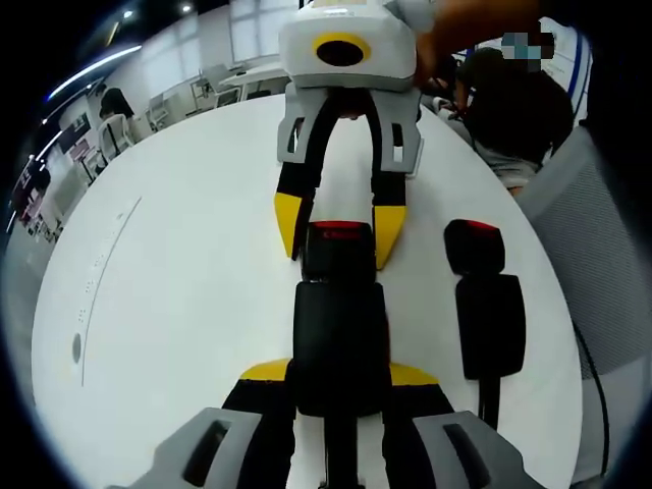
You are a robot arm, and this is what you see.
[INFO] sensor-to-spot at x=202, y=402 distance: 105 mm
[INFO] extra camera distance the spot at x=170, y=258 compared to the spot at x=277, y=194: 26 mm
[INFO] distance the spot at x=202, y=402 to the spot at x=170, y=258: 140 mm
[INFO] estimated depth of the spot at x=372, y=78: 96 mm
